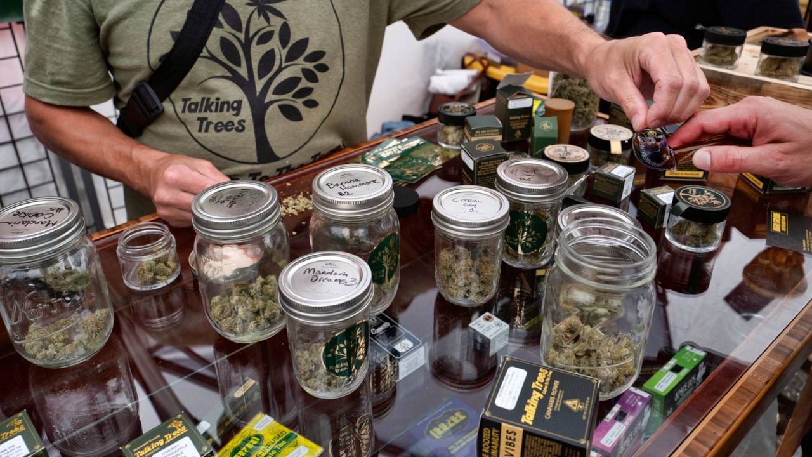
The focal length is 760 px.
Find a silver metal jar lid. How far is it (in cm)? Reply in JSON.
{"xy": [325, 286], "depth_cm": 53.2}
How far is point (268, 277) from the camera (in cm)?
61.7
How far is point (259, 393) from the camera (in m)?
0.585
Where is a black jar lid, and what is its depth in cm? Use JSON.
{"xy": [700, 204], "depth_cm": 74.4}
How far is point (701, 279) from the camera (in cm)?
72.5
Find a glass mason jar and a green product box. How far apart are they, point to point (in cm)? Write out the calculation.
Glass mason jar: at (599, 303), depth ≈ 56.0 cm
Green product box: at (674, 384), depth ≈ 59.4 cm
Gap across the image ≈ 9.4 cm
Depth gap = 59.4 - 56.0 = 3.4 cm
Total distance = √(gap across the image² + depth gap²) = √(9.4² + 3.4²) = 10.0 cm
